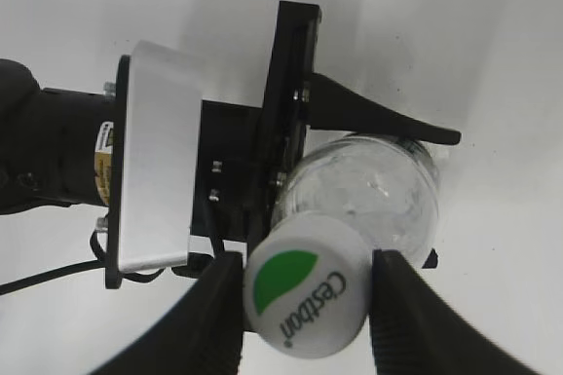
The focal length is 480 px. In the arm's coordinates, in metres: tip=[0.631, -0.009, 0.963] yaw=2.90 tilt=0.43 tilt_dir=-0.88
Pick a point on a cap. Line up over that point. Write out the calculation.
Cap: pixel (307, 300)
Where the gripper would land: (309, 285)
Error right in the image ≈ 0.002 m
Error up in the image ≈ 0.000 m
Image right, in the arm's axes = (cos(yaw), sin(yaw)) = (cos(2.90), sin(2.90)) = (-0.971, 0.239)
Image up, in the arm's axes = (-sin(yaw), cos(yaw)) = (-0.239, -0.971)
Move = error right * image right + error up * image up = 0.002 * (-0.971, 0.239) + 0.000 * (-0.239, -0.971) = (-0.002, 0.000) m
Target = tip + move = (0.631, -0.009) + (-0.002, 0.000) = (0.629, -0.009) m
Distance to move = sqrt((-0.002)^2 + 0.000^2) = 0.002 m
Lined up before moving (within 0.02 m)? 0.002 < 0.02, so yes
